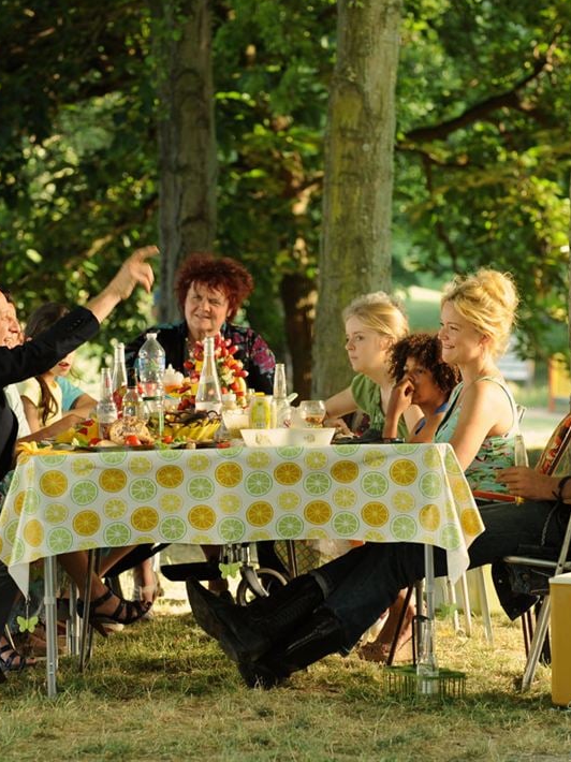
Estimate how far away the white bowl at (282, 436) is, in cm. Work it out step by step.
Endpoints: (241, 437), (333, 437)
Physical size: about 29.6 cm
Apparent size = 333 - 241 = 92 px
Focal length: about 2930 px
Distance from the camera = focal length * physical size / apparent size = 2930 * 29.6 / 92 = 942.7 cm
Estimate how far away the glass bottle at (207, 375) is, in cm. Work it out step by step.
Endpoints: (214, 337), (206, 412)
Physical size: about 26.3 cm
Apparent size = sqrt((214 - 206)^2 + (412 - 337)^2) = 75 px
Distance from the camera = focal length * physical size / apparent size = 2930 * 26.3 / 75 = 1027.5 cm
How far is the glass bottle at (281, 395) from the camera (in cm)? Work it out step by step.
Endpoints: (281, 363), (281, 428)
Physical size: about 22.6 cm
Apparent size = 428 - 363 = 65 px
Distance from the camera = focal length * physical size / apparent size = 2930 * 22.6 / 65 = 1018.7 cm
